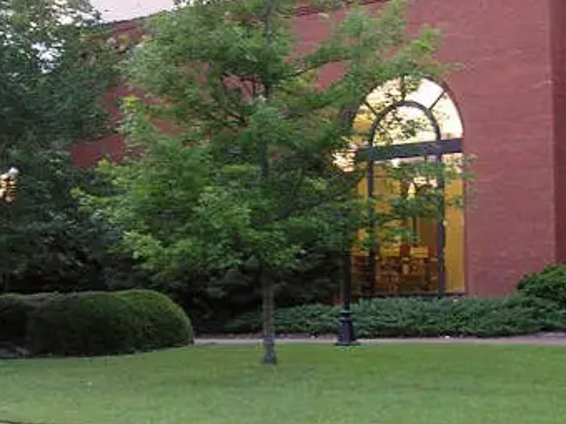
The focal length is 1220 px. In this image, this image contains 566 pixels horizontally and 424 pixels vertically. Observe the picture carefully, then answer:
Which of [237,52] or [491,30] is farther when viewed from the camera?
[491,30]

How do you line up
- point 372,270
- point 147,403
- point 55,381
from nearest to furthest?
point 147,403 → point 55,381 → point 372,270

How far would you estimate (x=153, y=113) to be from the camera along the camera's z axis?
61.7ft

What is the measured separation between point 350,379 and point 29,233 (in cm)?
810

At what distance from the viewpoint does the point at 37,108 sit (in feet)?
73.3

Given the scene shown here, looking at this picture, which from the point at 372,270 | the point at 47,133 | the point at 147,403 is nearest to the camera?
the point at 147,403

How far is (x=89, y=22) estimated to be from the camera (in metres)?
28.3

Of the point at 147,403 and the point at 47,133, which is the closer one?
the point at 147,403

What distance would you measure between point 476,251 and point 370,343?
444 centimetres

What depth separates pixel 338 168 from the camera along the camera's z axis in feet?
63.4

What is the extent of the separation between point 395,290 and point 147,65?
12.4 m

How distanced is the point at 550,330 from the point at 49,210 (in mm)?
10017

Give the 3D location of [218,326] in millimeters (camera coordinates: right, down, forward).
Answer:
(-1559, 2791, 29652)

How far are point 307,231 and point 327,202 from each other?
868 millimetres

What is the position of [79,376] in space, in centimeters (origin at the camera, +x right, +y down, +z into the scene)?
(-321, 259, 1918)

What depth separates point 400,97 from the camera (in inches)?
744

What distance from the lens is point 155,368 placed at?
66.1 feet

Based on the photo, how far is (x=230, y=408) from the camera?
48.4ft

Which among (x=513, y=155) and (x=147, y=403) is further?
(x=513, y=155)

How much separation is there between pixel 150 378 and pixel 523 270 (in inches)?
426

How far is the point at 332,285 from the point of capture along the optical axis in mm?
28886

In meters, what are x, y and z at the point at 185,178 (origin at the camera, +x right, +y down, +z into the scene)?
(-1.41, -0.48, 17.57)

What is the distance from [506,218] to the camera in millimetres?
26720
